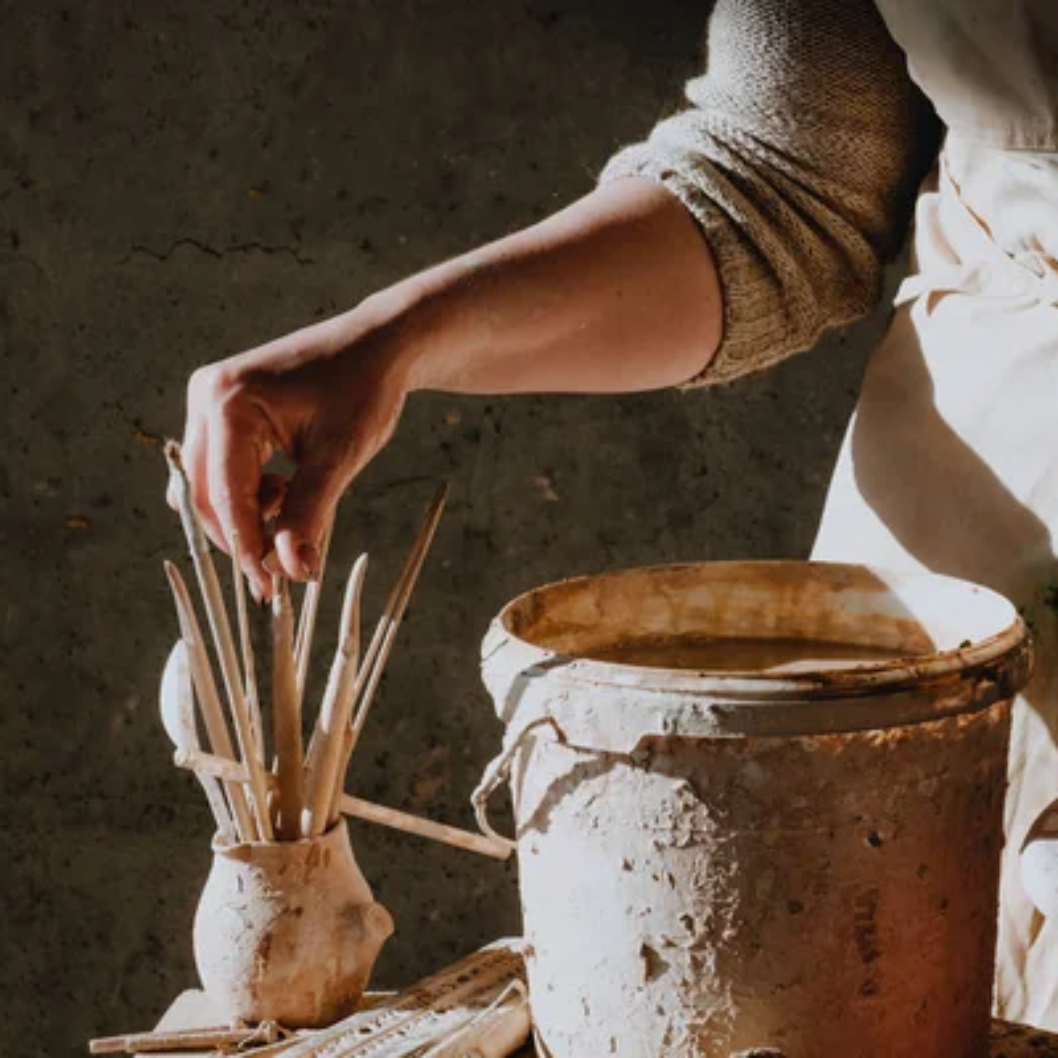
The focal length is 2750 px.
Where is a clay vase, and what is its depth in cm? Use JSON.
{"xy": [289, 929], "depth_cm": 153.7}
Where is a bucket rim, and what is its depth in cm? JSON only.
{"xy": [768, 681], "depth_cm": 129.4}
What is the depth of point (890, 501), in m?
1.615
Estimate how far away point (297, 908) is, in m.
1.540
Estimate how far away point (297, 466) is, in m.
1.471
